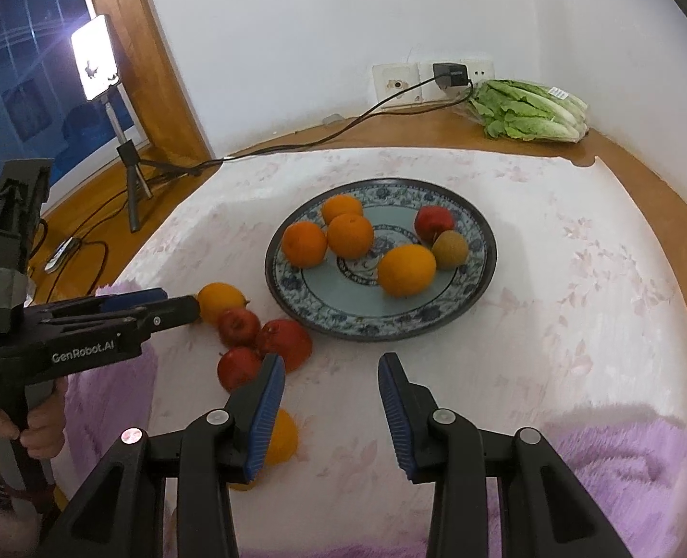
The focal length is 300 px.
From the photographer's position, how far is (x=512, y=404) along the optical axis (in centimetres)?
13.7

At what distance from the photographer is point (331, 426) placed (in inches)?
5.99

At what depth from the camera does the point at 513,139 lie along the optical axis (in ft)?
1.155

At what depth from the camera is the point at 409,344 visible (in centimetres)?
17.8

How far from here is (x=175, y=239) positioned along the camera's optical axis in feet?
1.042

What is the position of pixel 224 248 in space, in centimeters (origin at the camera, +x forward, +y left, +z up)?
(28.1, 12.0, 3.2)

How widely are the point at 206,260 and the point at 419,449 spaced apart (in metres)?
0.268

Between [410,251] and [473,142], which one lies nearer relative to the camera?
[410,251]

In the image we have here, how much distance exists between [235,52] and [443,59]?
38.3cm

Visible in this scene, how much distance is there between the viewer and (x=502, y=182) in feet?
0.892

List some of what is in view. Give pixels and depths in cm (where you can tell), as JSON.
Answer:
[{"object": "plugged-in charger", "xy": [450, 76], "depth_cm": 39.4}, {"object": "brown kiwi", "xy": [450, 249], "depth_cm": 19.2}, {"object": "lamp", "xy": [95, 56]}, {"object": "red apples", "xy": [284, 342], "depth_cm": 16.2}, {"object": "blue patterned plate", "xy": [380, 331], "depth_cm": 17.4}, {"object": "purple towel", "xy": [621, 457]}]

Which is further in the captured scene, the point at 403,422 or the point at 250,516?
the point at 250,516

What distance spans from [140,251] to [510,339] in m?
0.411

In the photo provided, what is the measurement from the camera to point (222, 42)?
347 millimetres

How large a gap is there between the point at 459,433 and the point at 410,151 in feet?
1.176

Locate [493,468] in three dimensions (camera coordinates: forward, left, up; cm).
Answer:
(6.3, -4.3, -5.3)

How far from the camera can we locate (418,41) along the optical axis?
16.03 inches

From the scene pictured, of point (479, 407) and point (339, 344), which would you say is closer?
point (479, 407)
